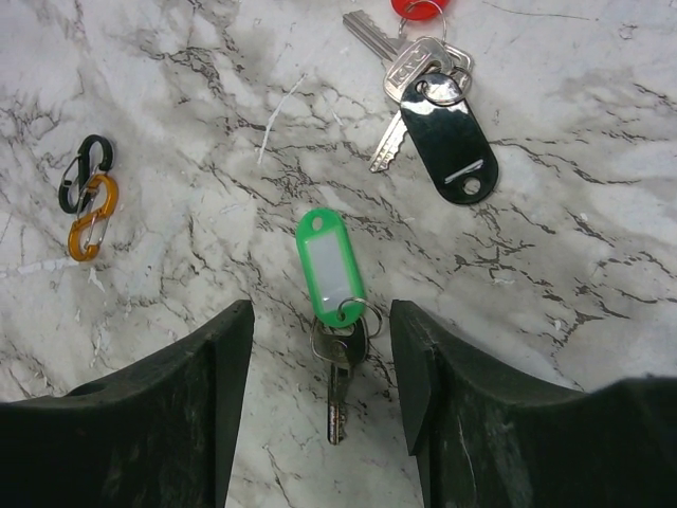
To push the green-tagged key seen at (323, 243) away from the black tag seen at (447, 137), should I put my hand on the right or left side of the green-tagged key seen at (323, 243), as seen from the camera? Right.
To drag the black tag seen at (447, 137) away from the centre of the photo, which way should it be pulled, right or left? Right.
